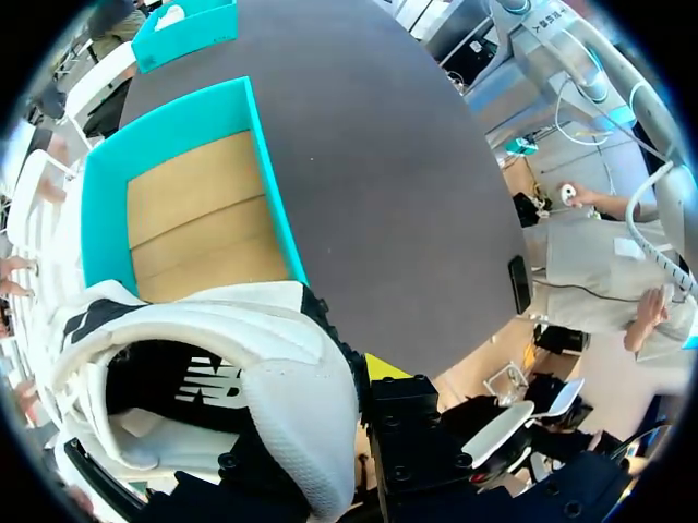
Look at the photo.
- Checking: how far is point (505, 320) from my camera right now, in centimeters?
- It's roughly 50.4 cm from the lens.
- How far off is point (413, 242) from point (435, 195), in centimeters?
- Around 12.6 cm.
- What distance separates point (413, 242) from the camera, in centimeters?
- It's 43.2 cm away.
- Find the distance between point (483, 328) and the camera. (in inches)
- Roughly 18.8 in.
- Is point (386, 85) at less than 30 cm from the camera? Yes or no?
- no
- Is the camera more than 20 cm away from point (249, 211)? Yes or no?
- yes
